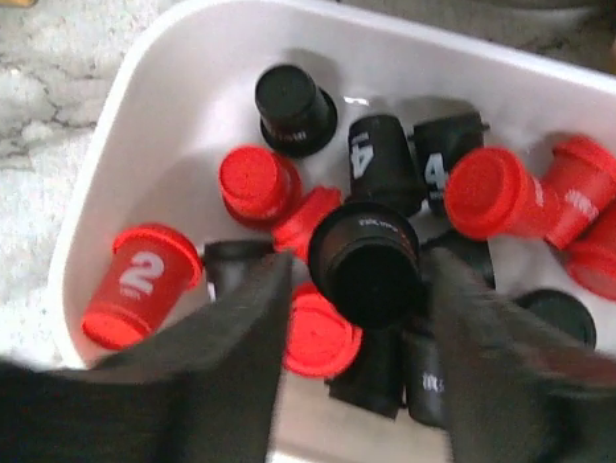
<question>Any idea how far the red coffee capsule seen at (156, 263) is from the white container seen at (179, 107)? In cm, please.</question>
<answer>7.2</answer>
<question>How much length does the red coffee capsule seen at (156, 263) have? In cm, please.</question>
<answer>4.8</answer>
<question>Let me know whether the red coffee capsule seen at (156, 263) exceeds 6.3 centimetres in width.</question>
<answer>no</answer>
<question>Which is farther away in this picture, the red coffee capsule seen at (156, 263) or the white container seen at (179, 107)?</question>
<answer>white container</answer>
